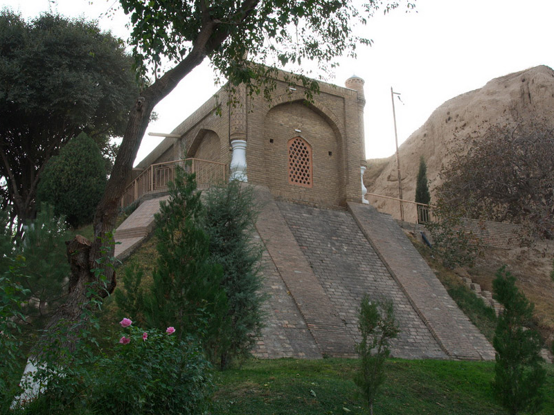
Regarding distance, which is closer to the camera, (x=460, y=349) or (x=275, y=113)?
(x=460, y=349)

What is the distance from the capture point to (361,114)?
1825 cm

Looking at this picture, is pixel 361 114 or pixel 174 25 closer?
pixel 174 25

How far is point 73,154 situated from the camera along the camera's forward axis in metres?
17.9

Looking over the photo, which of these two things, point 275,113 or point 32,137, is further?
point 32,137

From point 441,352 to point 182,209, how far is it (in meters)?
7.07

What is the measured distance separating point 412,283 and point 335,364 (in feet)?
18.8

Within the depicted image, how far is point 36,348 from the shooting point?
16.2 feet

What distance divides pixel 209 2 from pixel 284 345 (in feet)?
18.5

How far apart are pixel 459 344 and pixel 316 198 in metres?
6.47

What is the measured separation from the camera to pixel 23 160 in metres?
22.1

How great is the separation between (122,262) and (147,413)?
7.42m

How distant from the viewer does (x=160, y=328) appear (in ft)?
20.0

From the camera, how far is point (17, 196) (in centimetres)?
2070

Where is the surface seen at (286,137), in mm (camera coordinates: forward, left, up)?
(16935, -276, 2068)

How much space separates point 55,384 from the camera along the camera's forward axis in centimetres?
438

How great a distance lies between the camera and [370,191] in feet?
123

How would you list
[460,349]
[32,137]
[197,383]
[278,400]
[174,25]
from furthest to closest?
[32,137]
[460,349]
[174,25]
[278,400]
[197,383]

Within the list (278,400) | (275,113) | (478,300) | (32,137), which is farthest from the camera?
(32,137)

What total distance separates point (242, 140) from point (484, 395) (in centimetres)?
935

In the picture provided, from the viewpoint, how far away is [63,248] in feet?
29.9

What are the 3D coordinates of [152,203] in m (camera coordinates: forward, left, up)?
(14.78, 3.18, 0.10)

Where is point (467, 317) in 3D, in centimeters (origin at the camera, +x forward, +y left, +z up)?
(1345, -448, -260)
